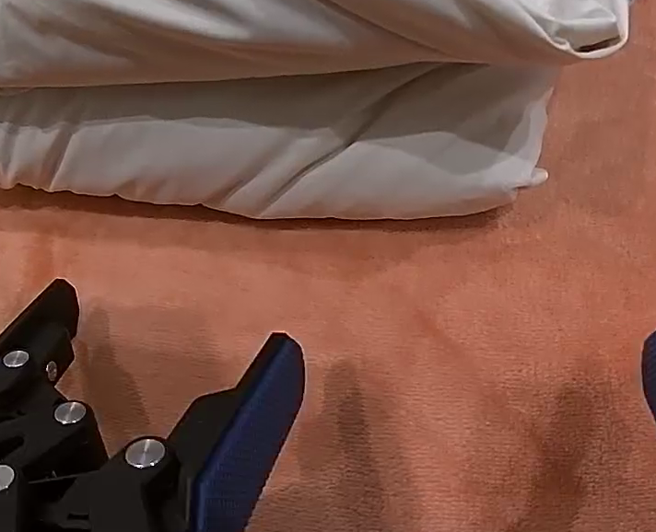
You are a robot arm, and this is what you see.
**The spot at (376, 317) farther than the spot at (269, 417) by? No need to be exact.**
55 mm

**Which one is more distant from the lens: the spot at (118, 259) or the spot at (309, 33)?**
The spot at (118, 259)

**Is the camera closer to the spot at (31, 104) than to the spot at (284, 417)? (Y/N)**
N

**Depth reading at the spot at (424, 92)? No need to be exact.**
149 mm

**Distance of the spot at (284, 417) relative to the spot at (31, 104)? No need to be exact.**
134 mm

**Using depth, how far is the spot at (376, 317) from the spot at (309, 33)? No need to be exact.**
79 mm

